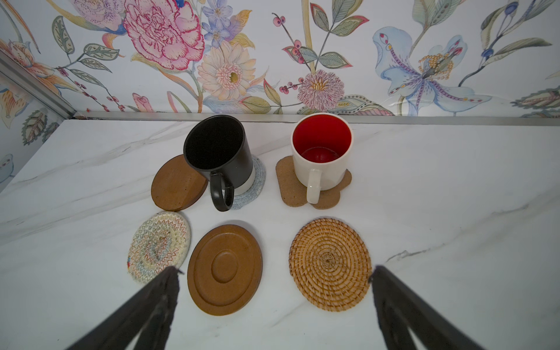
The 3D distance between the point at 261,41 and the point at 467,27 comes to 30.5 centimeters.
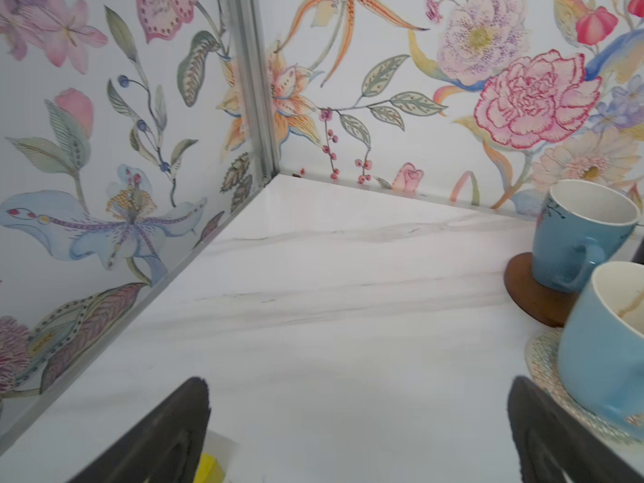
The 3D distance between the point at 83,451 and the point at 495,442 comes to 32.2 centimeters.
